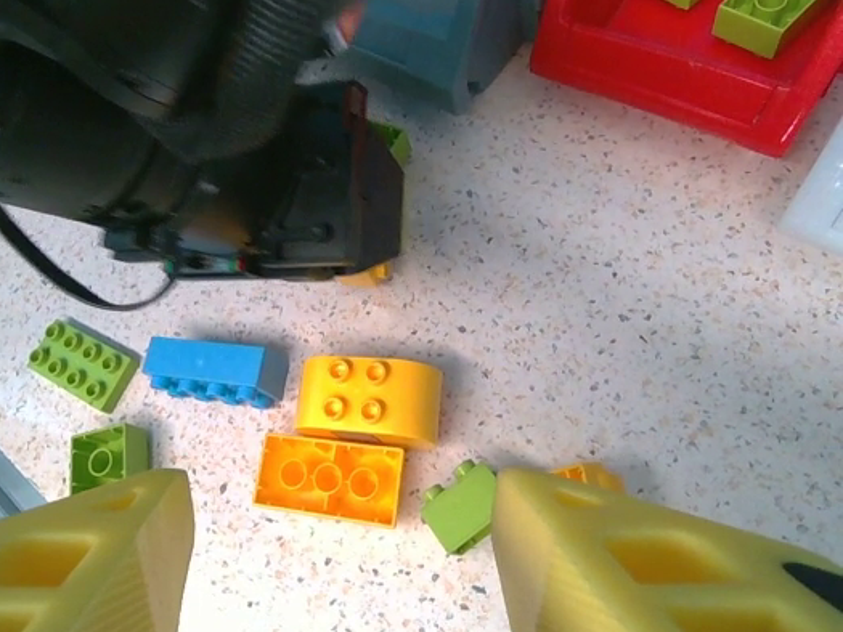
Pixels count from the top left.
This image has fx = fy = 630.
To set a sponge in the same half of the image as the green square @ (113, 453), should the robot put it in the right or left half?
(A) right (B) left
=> B
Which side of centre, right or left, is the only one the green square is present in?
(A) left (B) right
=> A
